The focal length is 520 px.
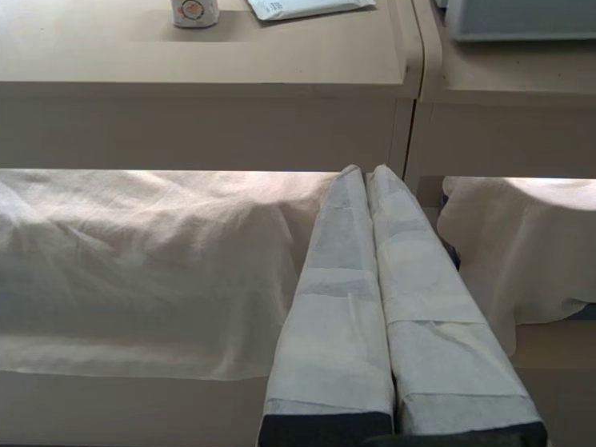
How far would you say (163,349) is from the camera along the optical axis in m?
0.810

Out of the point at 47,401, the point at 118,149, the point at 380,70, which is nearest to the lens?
the point at 380,70

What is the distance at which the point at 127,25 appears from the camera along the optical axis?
0.504 m

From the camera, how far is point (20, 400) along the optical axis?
92.2cm

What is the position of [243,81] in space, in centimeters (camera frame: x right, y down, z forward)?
(-4.4, -11.7, 42.9)

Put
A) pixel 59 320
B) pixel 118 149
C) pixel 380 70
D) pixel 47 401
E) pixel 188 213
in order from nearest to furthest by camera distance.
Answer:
pixel 380 70
pixel 118 149
pixel 188 213
pixel 59 320
pixel 47 401

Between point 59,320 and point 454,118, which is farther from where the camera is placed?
point 59,320

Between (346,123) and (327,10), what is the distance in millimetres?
135

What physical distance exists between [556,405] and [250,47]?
30.68 inches

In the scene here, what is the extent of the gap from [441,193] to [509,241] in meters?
0.126

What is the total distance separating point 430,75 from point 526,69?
0.313ft

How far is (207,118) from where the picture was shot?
45.4 cm

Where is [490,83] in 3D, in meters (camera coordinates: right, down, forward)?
(0.161, -0.117, 0.425)

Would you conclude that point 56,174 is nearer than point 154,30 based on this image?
No

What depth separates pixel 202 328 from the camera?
0.801 metres

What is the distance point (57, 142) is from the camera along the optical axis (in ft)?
1.593

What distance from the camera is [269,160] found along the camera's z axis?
48.9 centimetres

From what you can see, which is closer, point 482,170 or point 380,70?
point 380,70

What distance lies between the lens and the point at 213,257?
75.5cm

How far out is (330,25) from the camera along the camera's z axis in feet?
1.618

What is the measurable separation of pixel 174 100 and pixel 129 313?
46.7 cm

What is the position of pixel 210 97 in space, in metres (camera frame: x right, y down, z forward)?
(-0.073, -0.106, 0.438)

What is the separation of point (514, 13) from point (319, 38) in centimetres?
17.4
